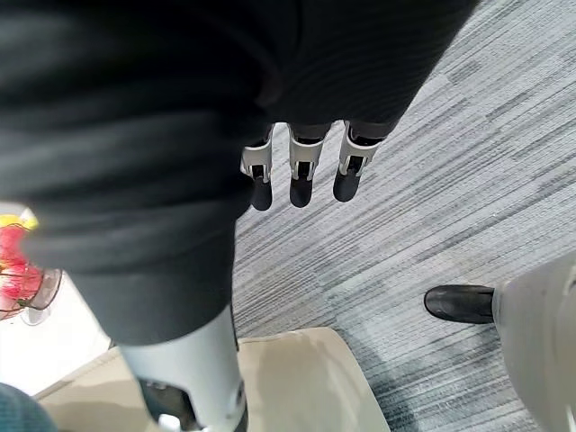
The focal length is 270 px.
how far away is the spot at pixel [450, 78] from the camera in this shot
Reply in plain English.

The distance from the camera to the spot at pixel [450, 78] is 626 mm.

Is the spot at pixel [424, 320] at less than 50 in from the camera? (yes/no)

Yes

